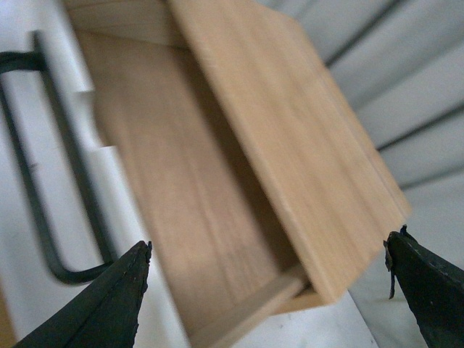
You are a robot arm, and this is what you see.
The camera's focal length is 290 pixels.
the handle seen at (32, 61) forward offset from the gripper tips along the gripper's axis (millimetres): 126
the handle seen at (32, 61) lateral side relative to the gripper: left
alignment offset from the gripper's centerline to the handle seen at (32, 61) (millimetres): left: 140; up: 42
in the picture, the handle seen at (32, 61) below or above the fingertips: above
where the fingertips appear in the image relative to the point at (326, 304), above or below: above
